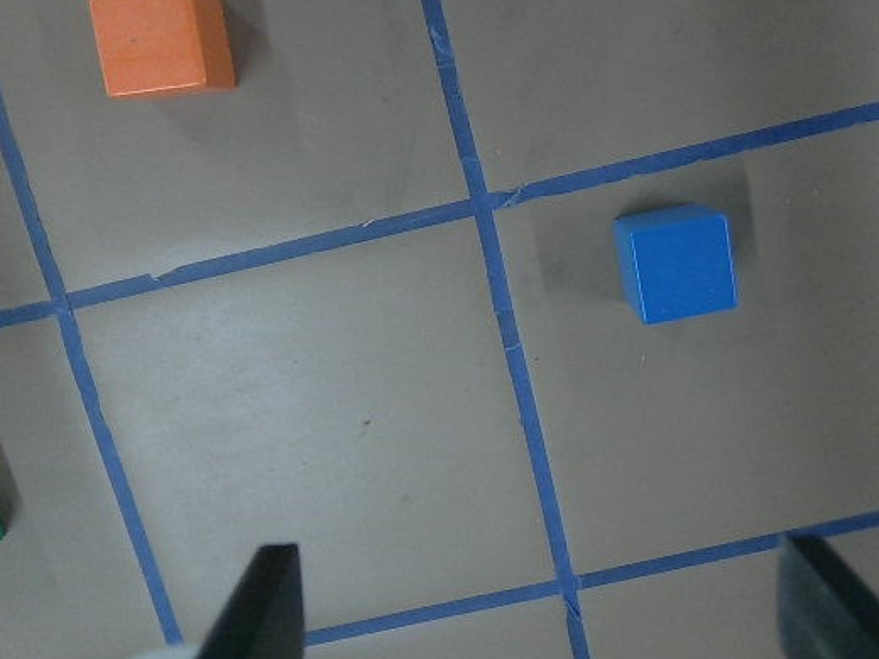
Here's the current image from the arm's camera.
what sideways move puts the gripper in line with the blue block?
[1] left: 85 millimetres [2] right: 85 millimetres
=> 2
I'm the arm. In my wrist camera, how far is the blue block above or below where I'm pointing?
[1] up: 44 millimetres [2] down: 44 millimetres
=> 1
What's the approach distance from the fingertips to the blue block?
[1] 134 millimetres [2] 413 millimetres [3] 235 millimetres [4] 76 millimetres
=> 3
